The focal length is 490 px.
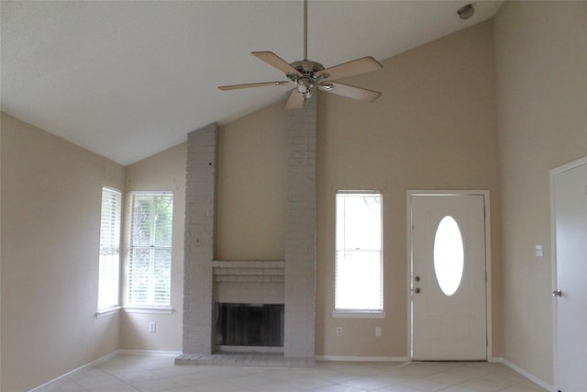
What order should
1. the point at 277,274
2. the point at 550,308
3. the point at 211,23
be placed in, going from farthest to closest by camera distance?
the point at 277,274
the point at 550,308
the point at 211,23

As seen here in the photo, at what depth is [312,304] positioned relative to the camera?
5.69m

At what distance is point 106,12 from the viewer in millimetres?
3225

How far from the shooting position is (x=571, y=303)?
4.18 m

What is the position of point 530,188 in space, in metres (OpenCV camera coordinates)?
(2.43, -0.08, 5.04)

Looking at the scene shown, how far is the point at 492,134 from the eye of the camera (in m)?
5.92

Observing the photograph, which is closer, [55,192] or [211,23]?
[211,23]

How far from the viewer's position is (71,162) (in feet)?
16.4

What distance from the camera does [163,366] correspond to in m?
5.49

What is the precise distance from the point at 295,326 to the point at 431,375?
5.12 feet

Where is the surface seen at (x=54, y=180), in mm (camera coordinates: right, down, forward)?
(-2272, -148, 4676)

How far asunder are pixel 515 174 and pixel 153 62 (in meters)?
3.94

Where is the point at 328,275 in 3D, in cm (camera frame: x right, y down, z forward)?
(42, 95, 587)

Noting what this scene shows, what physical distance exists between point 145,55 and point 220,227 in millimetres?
2608

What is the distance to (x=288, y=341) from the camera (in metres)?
5.68

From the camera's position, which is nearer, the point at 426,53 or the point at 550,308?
the point at 550,308

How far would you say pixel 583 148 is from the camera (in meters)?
4.05

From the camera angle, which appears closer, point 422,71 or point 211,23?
point 211,23

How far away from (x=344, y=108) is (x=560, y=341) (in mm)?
3363

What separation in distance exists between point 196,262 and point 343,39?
3.01 meters

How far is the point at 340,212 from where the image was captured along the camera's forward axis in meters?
5.97

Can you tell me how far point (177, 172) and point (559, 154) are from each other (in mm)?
4248

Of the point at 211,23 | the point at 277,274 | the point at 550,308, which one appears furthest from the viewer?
the point at 277,274
